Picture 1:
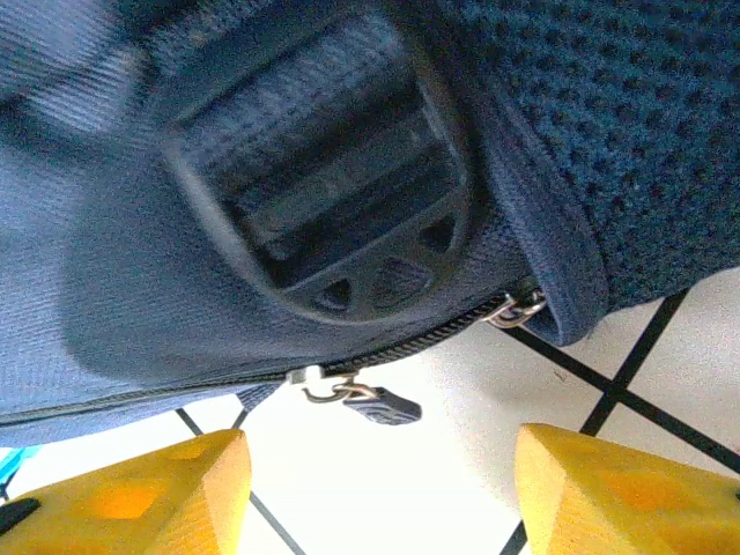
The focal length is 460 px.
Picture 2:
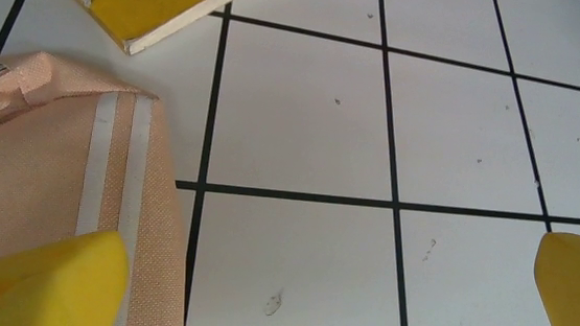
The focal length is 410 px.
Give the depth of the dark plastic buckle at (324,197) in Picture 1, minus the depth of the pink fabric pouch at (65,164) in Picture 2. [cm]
-9.5 cm
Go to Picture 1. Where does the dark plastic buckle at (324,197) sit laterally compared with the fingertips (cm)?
left 0.8 cm
